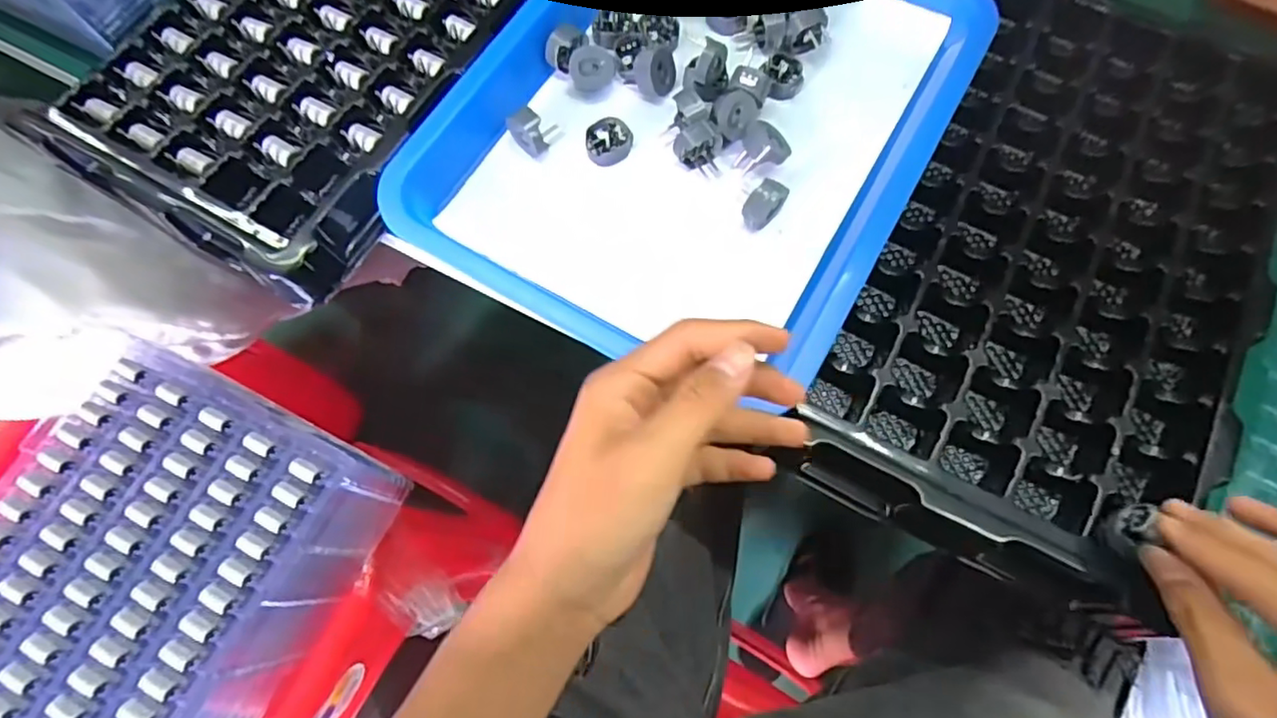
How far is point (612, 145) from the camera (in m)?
0.383
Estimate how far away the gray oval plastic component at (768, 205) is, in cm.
37.0
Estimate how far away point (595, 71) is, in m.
0.399
